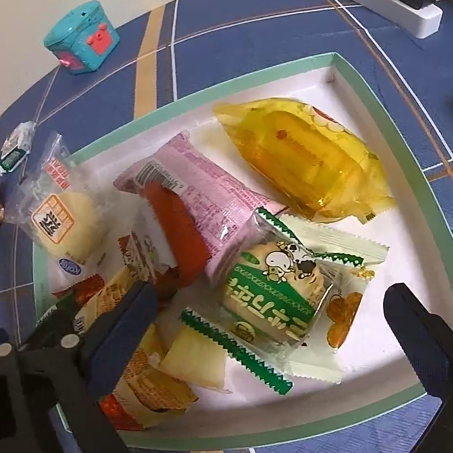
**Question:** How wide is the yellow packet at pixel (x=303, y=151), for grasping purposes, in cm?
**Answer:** 4.9 centimetres

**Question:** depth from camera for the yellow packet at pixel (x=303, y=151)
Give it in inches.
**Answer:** 5.5 inches

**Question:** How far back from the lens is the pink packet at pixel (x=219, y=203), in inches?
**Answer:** 5.8 inches

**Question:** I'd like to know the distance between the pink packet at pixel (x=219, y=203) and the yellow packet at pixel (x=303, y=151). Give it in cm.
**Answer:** 5.3 centimetres

